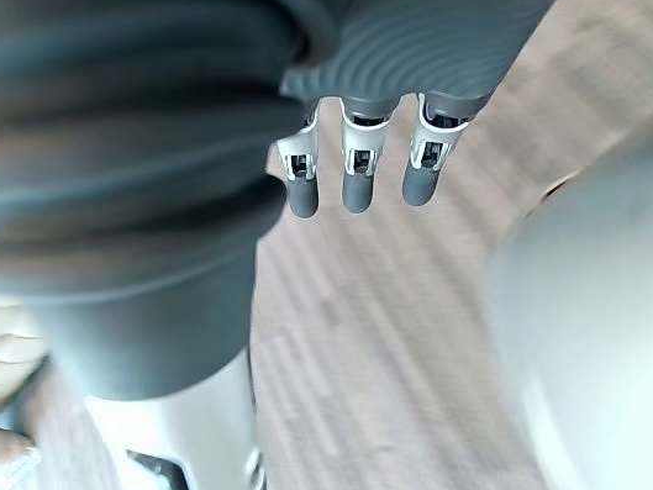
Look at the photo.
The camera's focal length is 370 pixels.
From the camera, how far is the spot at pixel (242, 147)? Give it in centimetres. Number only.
5.9

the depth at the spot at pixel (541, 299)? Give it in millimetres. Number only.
139

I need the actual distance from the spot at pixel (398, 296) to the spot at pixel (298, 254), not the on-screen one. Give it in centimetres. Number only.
25.5

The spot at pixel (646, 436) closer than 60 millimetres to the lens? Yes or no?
No.

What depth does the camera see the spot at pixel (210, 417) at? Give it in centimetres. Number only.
6.7

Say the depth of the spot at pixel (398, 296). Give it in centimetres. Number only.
68.9

